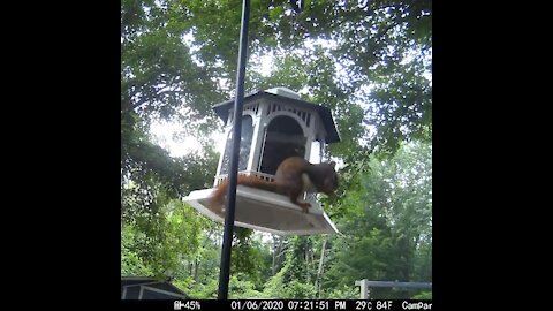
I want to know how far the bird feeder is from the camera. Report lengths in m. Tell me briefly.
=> 1.62m.
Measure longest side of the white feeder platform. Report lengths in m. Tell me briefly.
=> 0.28m end to end.
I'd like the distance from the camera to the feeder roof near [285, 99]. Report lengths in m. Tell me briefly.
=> 1.65m from the camera.
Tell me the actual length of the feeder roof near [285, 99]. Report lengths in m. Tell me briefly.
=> 0.22m or so.
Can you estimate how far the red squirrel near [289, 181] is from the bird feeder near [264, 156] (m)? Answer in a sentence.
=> My estimate is 0.07m.
